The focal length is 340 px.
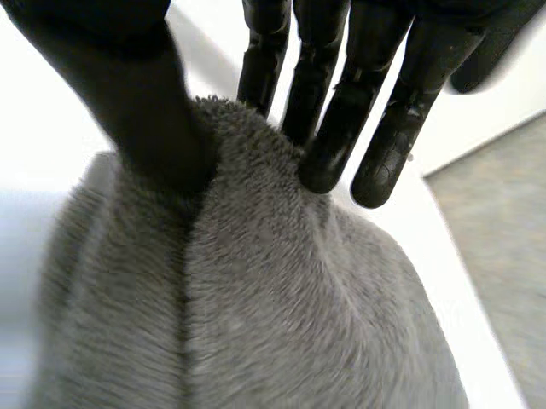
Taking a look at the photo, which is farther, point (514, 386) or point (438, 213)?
point (438, 213)

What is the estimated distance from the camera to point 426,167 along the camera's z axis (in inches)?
33.72

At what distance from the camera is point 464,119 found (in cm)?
73.8

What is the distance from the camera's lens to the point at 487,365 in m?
0.51

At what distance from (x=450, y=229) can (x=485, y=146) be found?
8.69 inches

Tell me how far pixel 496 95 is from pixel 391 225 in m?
0.40

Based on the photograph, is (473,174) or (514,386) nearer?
(514,386)

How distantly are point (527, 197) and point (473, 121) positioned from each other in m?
0.20

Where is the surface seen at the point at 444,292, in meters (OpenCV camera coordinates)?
(0.286, 0.149, 0.545)

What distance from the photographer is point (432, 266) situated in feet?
1.87

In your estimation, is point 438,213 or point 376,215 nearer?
point 376,215

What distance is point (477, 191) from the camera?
75.1 centimetres

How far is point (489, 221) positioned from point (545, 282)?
155mm

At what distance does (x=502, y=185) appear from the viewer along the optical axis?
2.349 feet

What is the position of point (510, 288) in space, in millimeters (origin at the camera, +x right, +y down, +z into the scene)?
(447, 161, 618)

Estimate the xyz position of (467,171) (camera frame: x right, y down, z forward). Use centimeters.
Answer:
(46.8, -7.1, 79.2)

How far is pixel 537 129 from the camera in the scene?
717 millimetres

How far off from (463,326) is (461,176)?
405 mm

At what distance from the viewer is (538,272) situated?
23.55 inches

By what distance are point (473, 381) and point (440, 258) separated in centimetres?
22.5

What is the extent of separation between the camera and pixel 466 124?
74.9cm
